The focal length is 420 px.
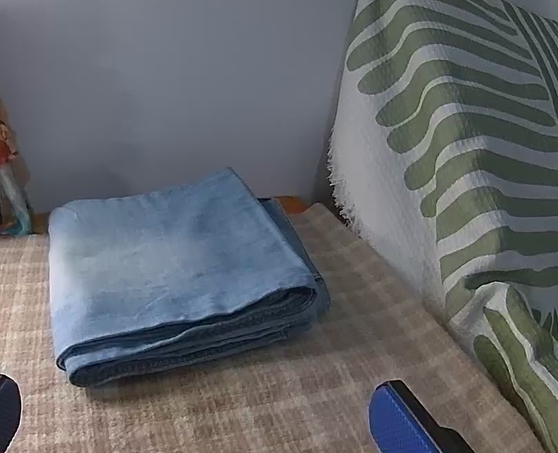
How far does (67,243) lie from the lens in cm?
40.0

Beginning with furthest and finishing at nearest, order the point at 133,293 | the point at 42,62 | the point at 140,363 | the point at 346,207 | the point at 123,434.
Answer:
1. the point at 346,207
2. the point at 42,62
3. the point at 133,293
4. the point at 140,363
5. the point at 123,434

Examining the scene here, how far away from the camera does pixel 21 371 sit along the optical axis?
282 mm

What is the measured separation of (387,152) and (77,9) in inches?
16.75

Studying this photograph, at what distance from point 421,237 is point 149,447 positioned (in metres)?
0.397

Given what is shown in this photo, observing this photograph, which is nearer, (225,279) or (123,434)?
(123,434)

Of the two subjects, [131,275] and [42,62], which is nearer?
[131,275]

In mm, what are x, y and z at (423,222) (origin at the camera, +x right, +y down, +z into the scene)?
(184, -7, 515)

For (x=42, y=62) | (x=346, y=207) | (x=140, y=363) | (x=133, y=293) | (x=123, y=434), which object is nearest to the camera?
(x=123, y=434)

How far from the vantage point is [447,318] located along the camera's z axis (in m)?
0.441

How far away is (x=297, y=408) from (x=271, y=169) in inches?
16.15

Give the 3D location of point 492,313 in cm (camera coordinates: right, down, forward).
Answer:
(22.8, 8.5, 39.9)

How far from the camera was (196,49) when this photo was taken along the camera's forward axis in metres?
0.516

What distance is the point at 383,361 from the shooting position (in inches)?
14.46

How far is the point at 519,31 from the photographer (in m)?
0.602

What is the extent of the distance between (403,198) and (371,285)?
13.0 centimetres

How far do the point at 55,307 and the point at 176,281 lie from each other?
0.374ft

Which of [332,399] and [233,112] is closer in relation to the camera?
[332,399]

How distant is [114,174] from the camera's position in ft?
1.812

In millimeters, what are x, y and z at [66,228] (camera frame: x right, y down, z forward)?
(-231, 1, 424)

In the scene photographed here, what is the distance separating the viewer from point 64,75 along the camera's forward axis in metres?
0.460

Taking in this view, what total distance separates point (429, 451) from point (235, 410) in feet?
0.790

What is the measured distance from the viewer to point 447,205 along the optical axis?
468 millimetres
